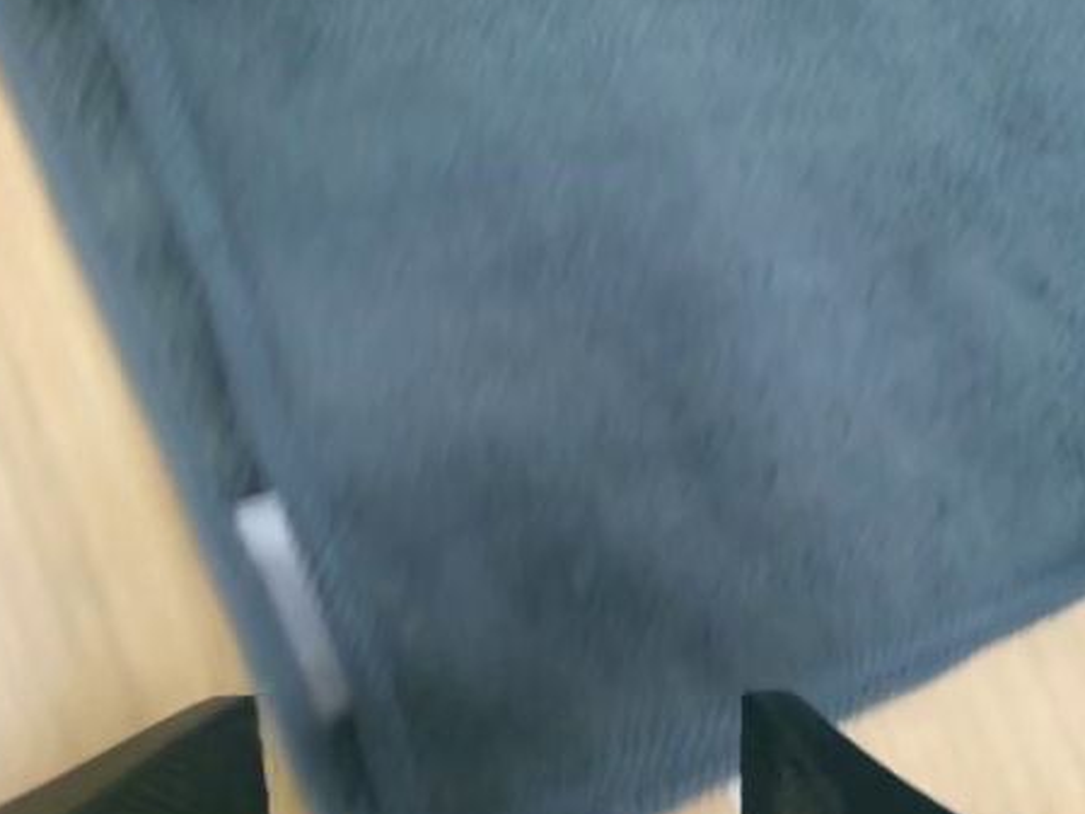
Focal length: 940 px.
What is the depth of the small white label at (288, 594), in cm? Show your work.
Actual span ≈ 3.3 cm
Edges: (251, 496), (335, 715)
Span in pixels = √((335 − 251)² + (715 − 496)²) = 235 px
Distance from the camera = focal length × actual span / span in pixels = 940 × 3.3 / 235 = 13.2 cm
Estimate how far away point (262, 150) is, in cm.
13.5
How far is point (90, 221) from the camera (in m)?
0.128
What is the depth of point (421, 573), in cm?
13.7
